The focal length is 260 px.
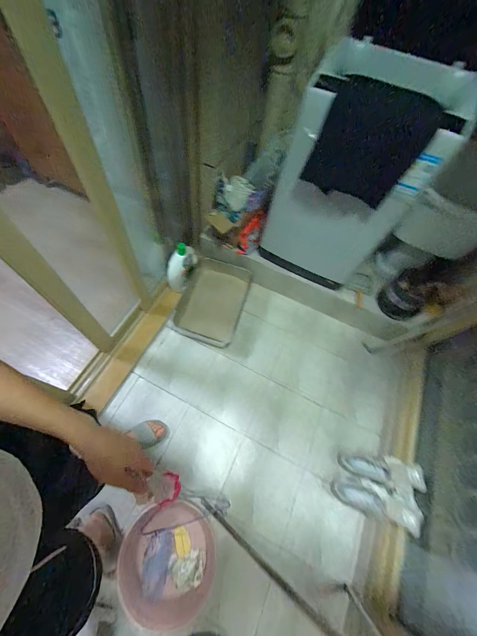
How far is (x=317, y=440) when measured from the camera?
1338mm

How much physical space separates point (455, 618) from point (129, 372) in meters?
1.440

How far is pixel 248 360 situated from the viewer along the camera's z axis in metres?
1.486

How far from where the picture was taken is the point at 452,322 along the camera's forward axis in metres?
1.285

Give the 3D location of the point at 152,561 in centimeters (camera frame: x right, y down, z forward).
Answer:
(-33.5, 92.0, 106.3)

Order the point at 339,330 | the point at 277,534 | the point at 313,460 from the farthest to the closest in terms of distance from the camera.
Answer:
the point at 339,330 > the point at 313,460 > the point at 277,534

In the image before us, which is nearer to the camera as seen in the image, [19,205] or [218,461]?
[218,461]

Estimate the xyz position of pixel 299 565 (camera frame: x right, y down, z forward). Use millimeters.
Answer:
(237, 979, 1148)

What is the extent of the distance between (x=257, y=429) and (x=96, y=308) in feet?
4.074

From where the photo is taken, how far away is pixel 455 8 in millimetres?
790

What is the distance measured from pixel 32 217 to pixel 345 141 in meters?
1.668

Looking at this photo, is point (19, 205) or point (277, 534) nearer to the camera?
point (277, 534)

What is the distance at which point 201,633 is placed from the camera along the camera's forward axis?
101.6cm

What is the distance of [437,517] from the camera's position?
1032 mm

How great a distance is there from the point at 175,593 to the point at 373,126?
1.728 meters

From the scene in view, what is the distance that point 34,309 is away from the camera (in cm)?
150.8

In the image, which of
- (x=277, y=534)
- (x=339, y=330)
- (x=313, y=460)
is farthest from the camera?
(x=339, y=330)

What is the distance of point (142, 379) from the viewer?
4.556 ft

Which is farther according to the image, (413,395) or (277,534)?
(413,395)

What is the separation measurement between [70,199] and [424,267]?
195.6 centimetres

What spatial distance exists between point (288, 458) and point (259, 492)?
19.2cm

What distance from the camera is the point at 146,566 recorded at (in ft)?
3.465

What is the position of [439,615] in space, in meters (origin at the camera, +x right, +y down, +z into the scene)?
(0.609, 0.901, 0.914)
